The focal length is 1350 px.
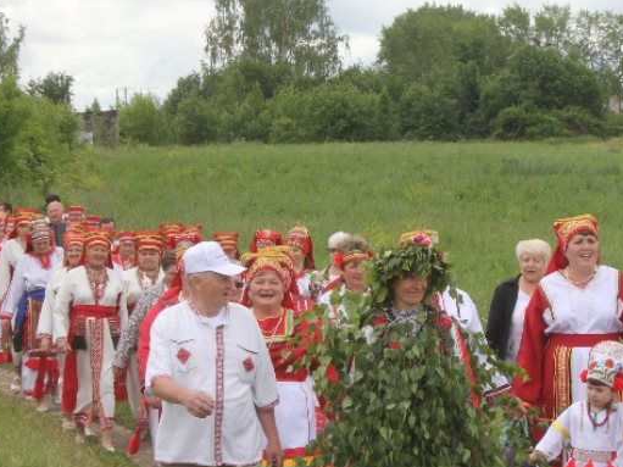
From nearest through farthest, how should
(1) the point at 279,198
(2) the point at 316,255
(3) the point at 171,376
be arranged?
(3) the point at 171,376
(2) the point at 316,255
(1) the point at 279,198

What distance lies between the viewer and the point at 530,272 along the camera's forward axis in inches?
361

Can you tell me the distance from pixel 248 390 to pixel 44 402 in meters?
8.04

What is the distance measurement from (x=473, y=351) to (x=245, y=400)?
1.22 metres

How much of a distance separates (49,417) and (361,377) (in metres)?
7.53

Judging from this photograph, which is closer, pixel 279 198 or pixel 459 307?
pixel 459 307

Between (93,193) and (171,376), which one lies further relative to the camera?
(93,193)

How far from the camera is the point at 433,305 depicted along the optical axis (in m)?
6.80

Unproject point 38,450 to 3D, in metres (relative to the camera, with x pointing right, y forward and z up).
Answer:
(-2.21, 11.00, -1.76)

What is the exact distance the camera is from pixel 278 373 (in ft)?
26.7

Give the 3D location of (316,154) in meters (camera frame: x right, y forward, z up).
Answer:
(0.18, 48.78, 2.85)

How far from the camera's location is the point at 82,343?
40.2 ft

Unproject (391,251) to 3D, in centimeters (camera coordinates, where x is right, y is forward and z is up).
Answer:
(40, 668, -9)

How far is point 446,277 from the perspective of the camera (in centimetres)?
667

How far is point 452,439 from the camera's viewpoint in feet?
21.6

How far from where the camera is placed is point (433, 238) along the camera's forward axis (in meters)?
6.94

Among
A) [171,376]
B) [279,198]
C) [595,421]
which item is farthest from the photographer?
[279,198]

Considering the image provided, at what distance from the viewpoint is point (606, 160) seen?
40.3 m

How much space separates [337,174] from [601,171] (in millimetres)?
8291

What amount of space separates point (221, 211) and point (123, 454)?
22.2m

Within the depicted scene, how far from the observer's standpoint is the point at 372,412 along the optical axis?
6496 millimetres

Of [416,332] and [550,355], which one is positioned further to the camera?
[550,355]

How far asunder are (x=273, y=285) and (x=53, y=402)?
7172 mm
